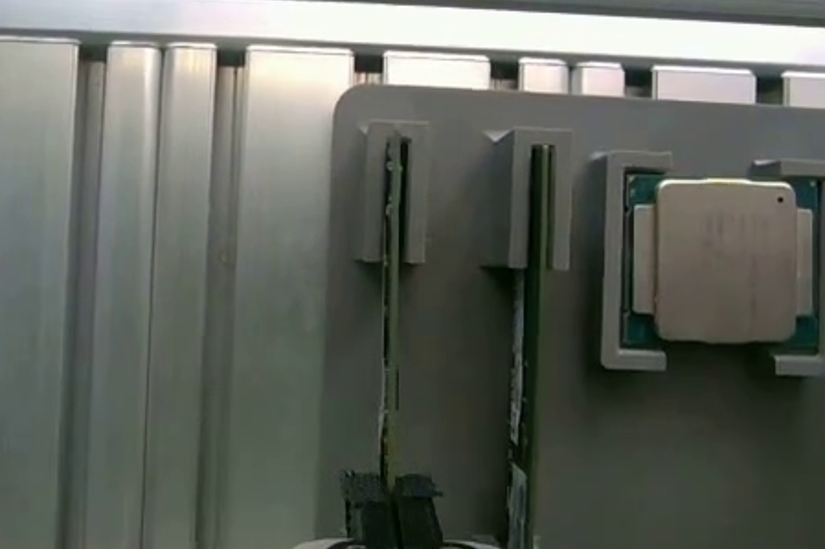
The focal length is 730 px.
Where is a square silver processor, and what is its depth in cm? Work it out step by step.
Pixel: (719, 254)
Opposite edges: (634, 262), (800, 262)
Apparent span = 800 - 634 = 166 px
Real span ≈ 4.4 cm
Depth = focal length * real span / apparent span = 730 * 4.4 / 166 = 19.3 cm
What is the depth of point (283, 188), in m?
0.207
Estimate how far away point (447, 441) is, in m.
0.199
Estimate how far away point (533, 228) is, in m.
0.180
